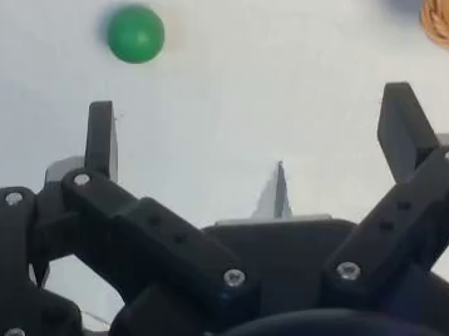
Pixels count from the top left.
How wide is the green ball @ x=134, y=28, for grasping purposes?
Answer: 4.1 cm
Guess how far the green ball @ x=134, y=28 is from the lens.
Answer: 56.1 cm
